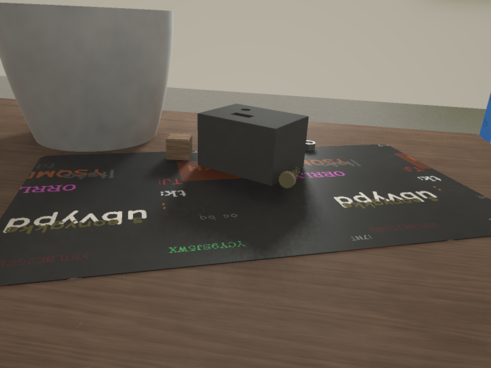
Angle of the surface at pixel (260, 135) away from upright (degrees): 0 degrees
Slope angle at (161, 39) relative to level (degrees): 85 degrees
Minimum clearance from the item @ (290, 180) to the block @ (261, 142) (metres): 0.006 meters
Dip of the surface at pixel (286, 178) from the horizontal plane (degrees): 90 degrees
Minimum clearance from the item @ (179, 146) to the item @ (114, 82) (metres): 0.052 meters
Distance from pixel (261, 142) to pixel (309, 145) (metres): 0.160 meters
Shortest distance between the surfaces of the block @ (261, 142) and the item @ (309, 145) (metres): 0.068 meters
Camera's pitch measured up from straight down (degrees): 68 degrees
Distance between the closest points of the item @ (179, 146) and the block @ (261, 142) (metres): 0.017 meters
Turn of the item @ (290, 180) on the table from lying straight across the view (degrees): 65 degrees
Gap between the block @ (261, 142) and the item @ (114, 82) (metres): 0.101 meters
